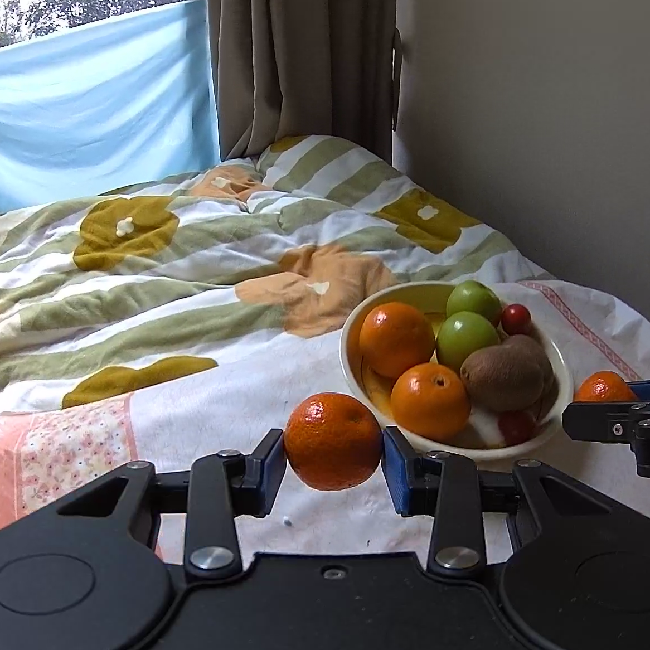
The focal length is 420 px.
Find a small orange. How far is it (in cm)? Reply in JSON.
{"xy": [333, 436], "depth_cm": 13.4}
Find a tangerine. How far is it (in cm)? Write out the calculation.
Position in the image: (398, 333)
Endpoints: (363, 355), (428, 320)
Span in pixels = √((428 - 363)² + (355 - 320)²) = 74 px
True span ≈ 6.0 cm
Distance from the camera = focal length × true span / span in pixels = 420 × 6.0 / 74 = 34.1 cm
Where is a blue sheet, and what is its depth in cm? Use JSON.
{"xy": [101, 106], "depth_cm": 105.6}
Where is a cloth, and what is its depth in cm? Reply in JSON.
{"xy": [302, 33], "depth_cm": 96.4}
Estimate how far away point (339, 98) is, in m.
1.237
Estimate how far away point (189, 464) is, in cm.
28.7
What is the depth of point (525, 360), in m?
0.274
